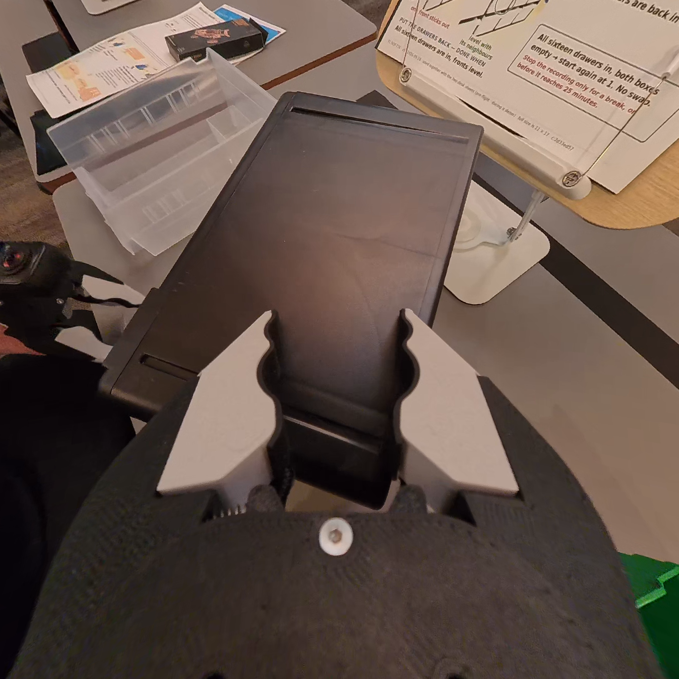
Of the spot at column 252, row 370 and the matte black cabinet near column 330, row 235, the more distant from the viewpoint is the matte black cabinet near column 330, row 235.
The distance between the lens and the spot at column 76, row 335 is 31 centimeters.
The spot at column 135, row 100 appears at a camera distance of 45 centimeters.
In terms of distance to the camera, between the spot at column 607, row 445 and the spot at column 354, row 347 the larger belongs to the spot at column 607, row 445.
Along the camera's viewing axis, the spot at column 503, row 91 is 25 centimeters out.
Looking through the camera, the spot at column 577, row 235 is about 41 centimeters away.
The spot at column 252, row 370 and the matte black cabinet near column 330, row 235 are 11 centimeters apart.
